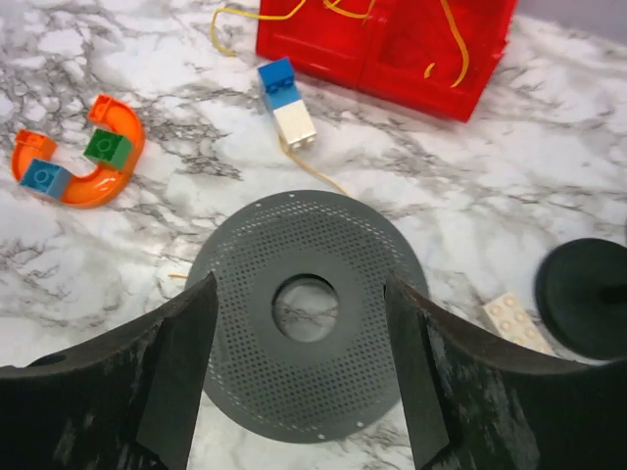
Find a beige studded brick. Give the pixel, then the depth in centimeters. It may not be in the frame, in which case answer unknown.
<515, 321>, 35 cm

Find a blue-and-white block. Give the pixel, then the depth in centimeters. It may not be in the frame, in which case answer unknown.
<290, 102>, 39 cm

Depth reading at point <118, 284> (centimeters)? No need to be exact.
38 cm

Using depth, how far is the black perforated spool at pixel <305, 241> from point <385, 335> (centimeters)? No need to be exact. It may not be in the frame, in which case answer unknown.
10 cm

